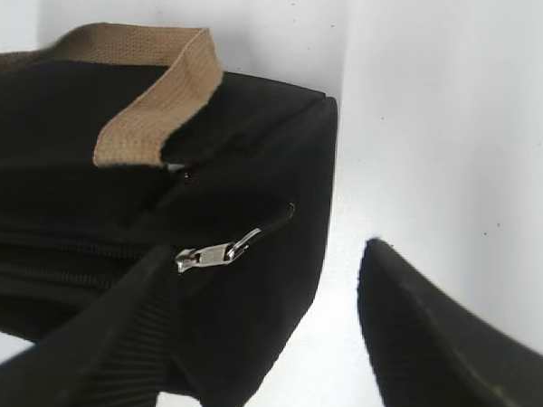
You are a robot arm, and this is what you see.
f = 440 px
What distance separates the zipper at <215, 252> from the camera? Answer in metres. -> Approx. 0.184 meters.
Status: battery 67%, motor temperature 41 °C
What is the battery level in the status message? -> The battery level is 67%.
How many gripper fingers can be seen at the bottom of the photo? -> There are two gripper fingers in view.
Which object lies further away from the lens, the spot at pixel <298, 170> or the spot at pixel <512, 157>? -> The spot at pixel <512, 157>.
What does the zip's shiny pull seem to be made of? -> Silver-coloured metal
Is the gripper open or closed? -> The gripper is open.
